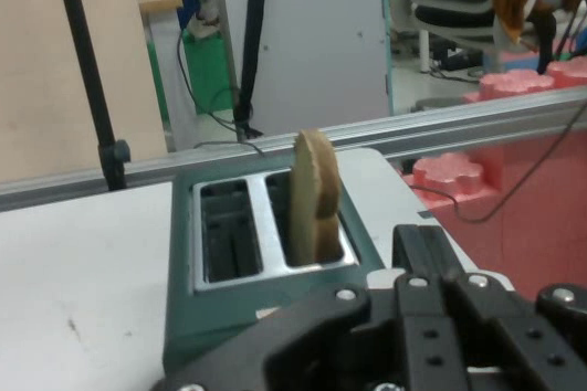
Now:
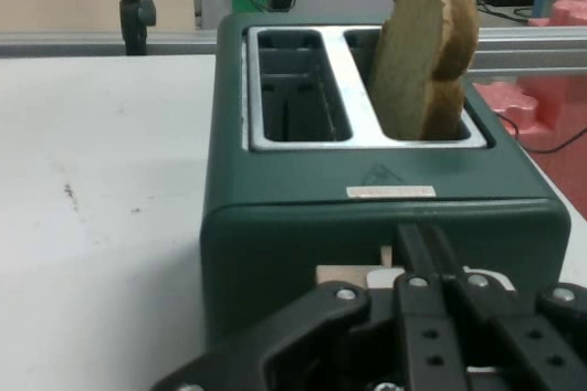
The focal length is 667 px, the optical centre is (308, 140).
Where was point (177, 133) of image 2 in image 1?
[157, 258]
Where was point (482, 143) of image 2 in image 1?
[353, 260]
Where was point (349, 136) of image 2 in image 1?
[262, 270]
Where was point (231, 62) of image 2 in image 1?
[181, 216]
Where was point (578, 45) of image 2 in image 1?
[503, 116]
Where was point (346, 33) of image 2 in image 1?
[266, 178]
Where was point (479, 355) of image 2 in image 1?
on the gripper
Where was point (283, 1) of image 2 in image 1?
[242, 114]
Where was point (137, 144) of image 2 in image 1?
[124, 273]
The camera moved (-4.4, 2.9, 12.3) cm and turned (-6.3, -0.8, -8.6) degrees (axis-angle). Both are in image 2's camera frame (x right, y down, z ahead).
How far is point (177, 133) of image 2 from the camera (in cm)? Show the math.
In image 1: (157, 258)
Lens distortion: small
Corrected for the turn = (157, 258) rotated by (6.3, 0.8, 8.6) degrees = (158, 161)
Parallax in y = 161 − 133 = 28 px
Pixels from centre = 161 − 140 = 21 px
Depth = (focal length × move down − pixels from centre × move ahead) ÷ parallax = (667 × 2.9 − 21 × 12.3) ÷ 28 = (1934.3 − 258.3) ÷ 28 = 1676 ÷ 28 = 59.9 cm
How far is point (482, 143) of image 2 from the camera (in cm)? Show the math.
In image 1: (353, 260)
Lens distortion: small
Corrected for the turn = (353, 260) rotated by (6.3, 0.8, 8.6) degrees = (349, 192)
Parallax in x = 349 − 482 = -133 px
Pixels from centre = 349 − 308 = 41 px
Depth = (focal length × move right − pixels from centre × move ahead) ÷ parallax = (667 × (-4.4) − 41 × 12.3) ÷ (-133) = (-2934.8 − 504.3) ÷ (-133) = -3439.1 ÷ (-133) = 25.9 cm
